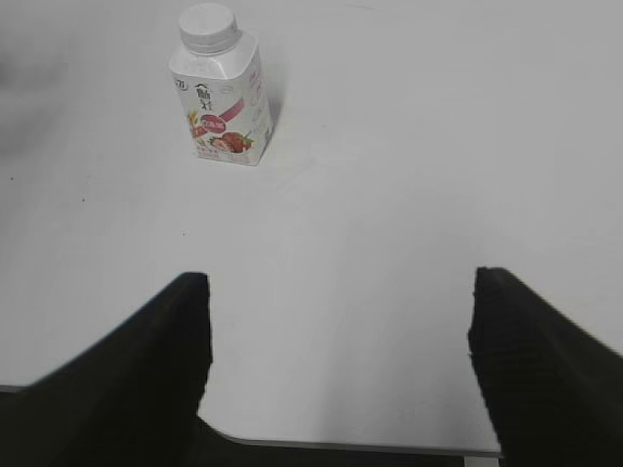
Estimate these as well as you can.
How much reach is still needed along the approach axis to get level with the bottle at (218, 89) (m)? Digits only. 0.278
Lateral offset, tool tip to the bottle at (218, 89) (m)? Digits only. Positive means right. -0.083
